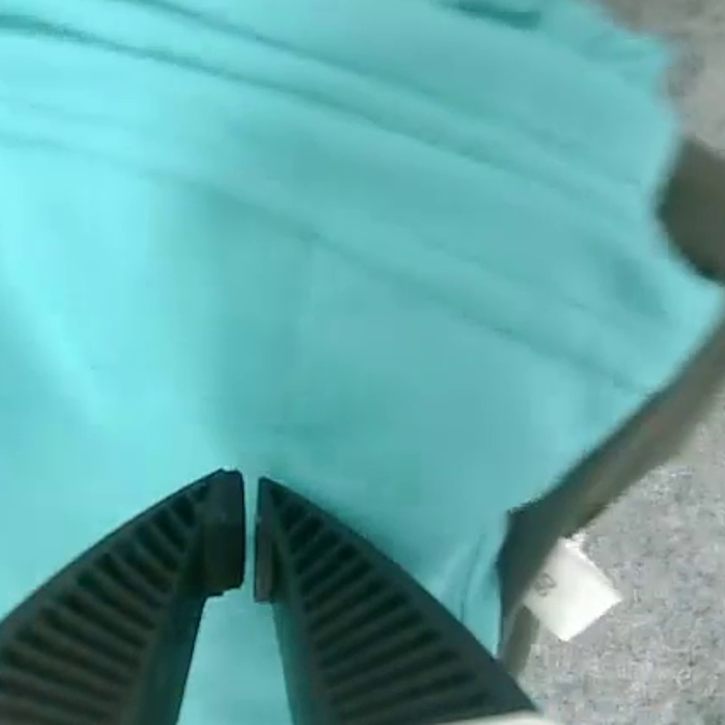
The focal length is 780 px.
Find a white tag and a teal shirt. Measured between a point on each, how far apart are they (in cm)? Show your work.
White tag: at (574, 584), depth ≈ 14.0 cm
Teal shirt: at (251, 286), depth ≈ 14.0 cm
Difference in the image plane ≈ 7.9 cm
Depth difference = 14.0 - 14.0 = 0.0 cm
Total distance = √(difference in the image plane² + depth difference²) = √(7.9² + 0.0²) = 7.9 cm
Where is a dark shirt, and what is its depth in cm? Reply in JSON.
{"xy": [722, 267], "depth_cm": 13.5}
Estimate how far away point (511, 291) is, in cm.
12.8
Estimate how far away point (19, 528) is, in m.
0.159
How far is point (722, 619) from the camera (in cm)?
24.1
